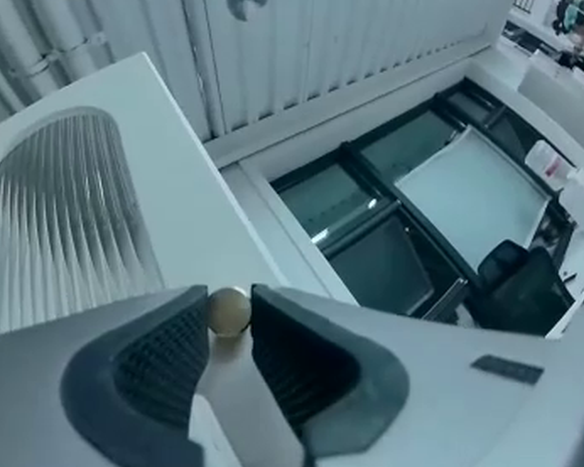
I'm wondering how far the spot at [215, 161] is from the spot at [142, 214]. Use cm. 161.9
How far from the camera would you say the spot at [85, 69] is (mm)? 539
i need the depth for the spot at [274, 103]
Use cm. 178.9
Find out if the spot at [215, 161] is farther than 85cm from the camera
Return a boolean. True
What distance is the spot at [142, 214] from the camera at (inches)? 5.3
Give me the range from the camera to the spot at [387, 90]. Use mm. 2234
